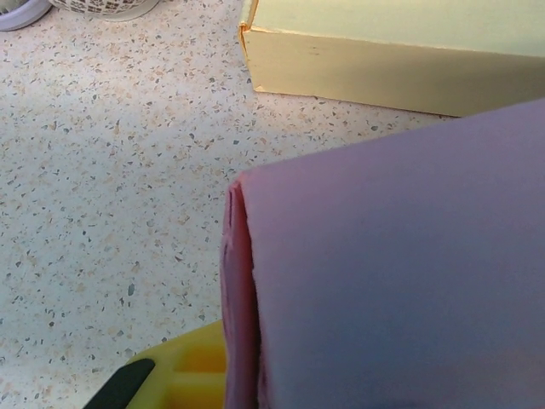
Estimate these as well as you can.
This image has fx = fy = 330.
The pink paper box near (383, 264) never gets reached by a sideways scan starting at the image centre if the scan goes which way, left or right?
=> Left
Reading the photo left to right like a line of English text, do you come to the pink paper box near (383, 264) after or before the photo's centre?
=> After
